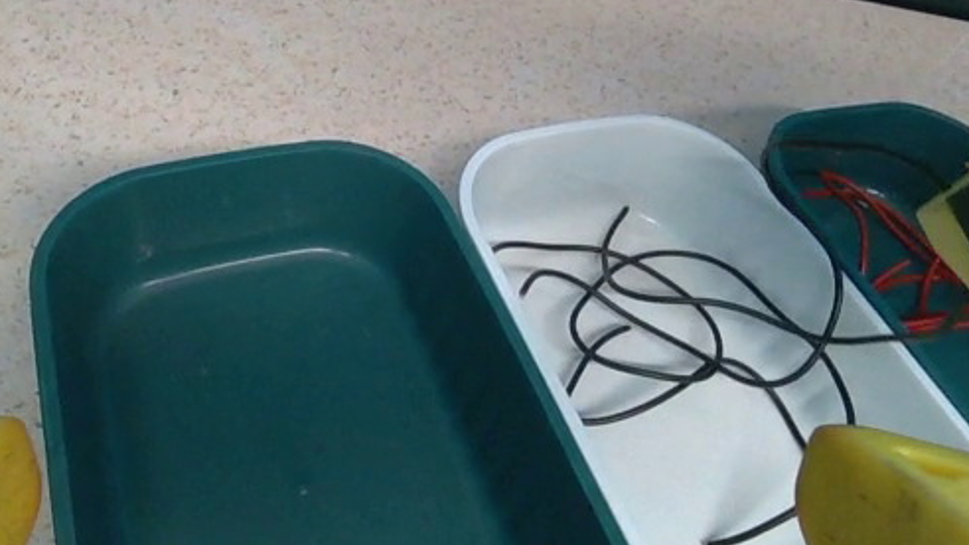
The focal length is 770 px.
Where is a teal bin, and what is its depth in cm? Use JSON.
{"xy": [310, 455], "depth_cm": 30.8}
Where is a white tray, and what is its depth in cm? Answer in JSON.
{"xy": [691, 470], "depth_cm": 33.5}
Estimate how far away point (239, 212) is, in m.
0.34
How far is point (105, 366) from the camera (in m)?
0.31
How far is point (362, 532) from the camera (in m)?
0.29
